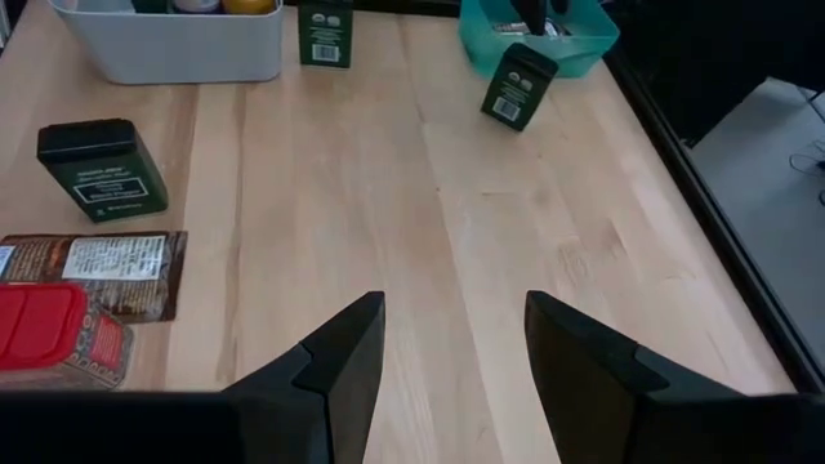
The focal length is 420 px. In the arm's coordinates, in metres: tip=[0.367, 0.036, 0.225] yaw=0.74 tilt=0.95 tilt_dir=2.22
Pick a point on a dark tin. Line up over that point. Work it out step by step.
Dark tin: pixel (518, 84)
Going straight down, the gripper lands at: (392, 433)
Error right in the image ≈ 0.121 m
Error up in the image ≈ 0.336 m
Image right, in the arm's axes = (cos(yaw), sin(yaw)) = (cos(0.74), sin(0.74)) = (0.738, 0.674)
Image up, in the arm's axes = (-sin(yaw), cos(yaw)) = (-0.674, 0.738)
Move = error right × image right + error up × image up = 0.121 × (0.738, 0.674) + 0.336 × (-0.674, 0.738) = (-0.137, 0.330) m
Goal = tip + move = (0.367, 0.036) + (-0.137, 0.330) = (0.230, 0.366) m
Length of the move = √((-0.137)² + 0.330²) = 0.357 m
Lined up already (within 0.02 m)? 0.357 ≥ 0.02, so no
